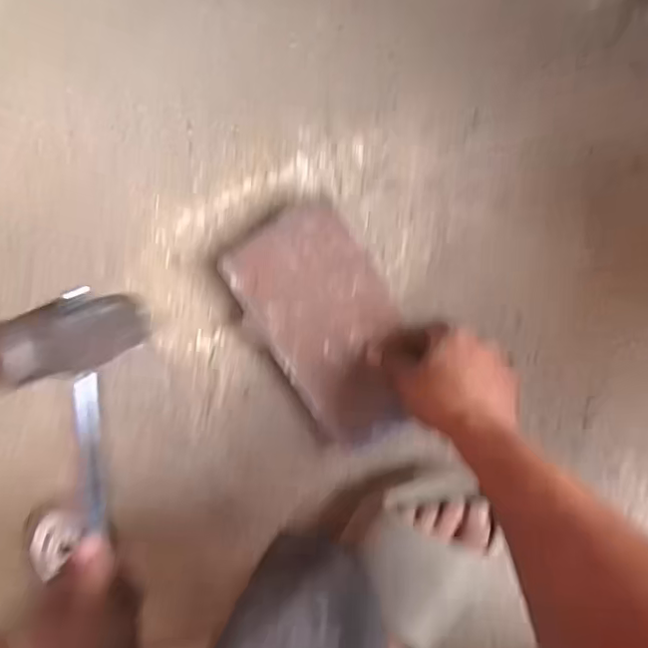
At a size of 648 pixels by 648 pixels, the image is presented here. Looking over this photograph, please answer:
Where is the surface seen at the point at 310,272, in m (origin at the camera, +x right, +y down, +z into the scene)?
(-0.012, -0.045, 0.507)

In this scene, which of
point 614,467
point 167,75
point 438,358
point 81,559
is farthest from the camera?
point 167,75

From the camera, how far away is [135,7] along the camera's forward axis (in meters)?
0.55

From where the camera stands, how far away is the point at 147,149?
0.56 metres

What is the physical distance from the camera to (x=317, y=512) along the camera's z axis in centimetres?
53.2

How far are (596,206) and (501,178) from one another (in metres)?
0.09

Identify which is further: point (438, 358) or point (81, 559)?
point (438, 358)

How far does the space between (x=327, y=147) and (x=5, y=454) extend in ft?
1.43

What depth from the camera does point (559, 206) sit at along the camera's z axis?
19.98 inches

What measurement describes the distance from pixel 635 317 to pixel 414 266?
194 millimetres

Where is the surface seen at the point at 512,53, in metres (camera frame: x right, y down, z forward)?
(0.164, -0.234, 0.501)

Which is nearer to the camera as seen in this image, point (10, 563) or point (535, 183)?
point (535, 183)

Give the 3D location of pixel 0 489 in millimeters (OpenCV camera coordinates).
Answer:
(-323, 166, 577)

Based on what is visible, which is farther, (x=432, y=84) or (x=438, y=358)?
(x=432, y=84)

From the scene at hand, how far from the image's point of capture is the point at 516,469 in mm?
346

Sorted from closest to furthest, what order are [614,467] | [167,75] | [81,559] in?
[81,559], [614,467], [167,75]

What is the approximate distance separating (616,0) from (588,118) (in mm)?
100

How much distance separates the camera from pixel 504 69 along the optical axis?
50.4 cm

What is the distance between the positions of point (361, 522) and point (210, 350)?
21.3 centimetres

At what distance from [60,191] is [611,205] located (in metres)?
0.51

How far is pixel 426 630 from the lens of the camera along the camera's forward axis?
1.493 ft

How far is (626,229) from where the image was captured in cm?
50.0

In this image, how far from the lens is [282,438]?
1.766ft
